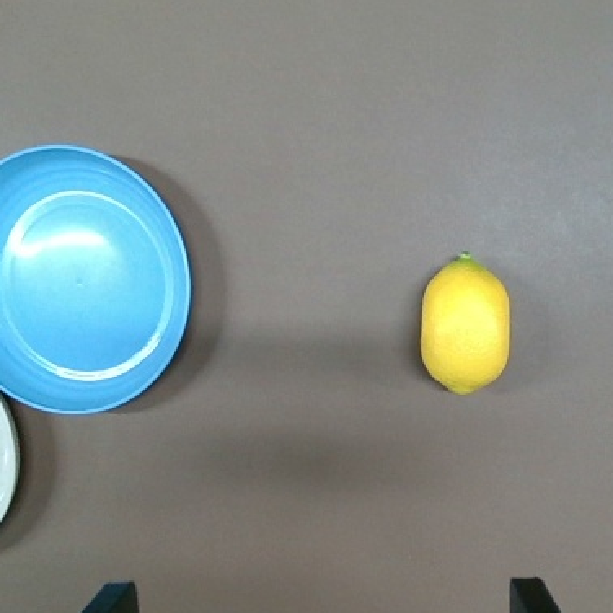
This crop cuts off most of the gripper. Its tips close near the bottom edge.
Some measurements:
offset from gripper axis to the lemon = right 7.5 centimeters, up 6.9 centimeters
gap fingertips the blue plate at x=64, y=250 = 40.6 centimeters
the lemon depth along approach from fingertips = 23.8 centimeters
